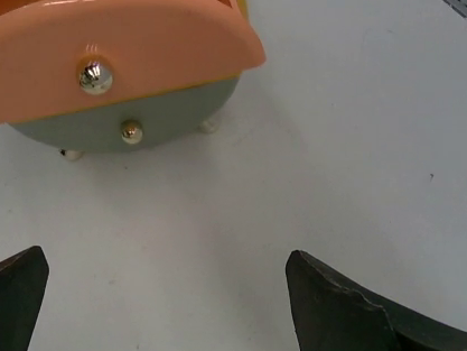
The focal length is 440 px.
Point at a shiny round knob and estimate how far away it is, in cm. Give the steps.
Pixel: (95, 76)
Edge pixels: (84, 91), (107, 68)
Size in pixels = √((107 - 84)² + (91 - 68)²) = 33 px
Real size ≈ 1.9 cm
Distance = focal length × real size / size in pixels = 440 × 1.9 / 33 = 25.3 cm
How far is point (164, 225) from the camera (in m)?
0.44
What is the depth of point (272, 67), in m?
0.51
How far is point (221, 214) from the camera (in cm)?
43.9
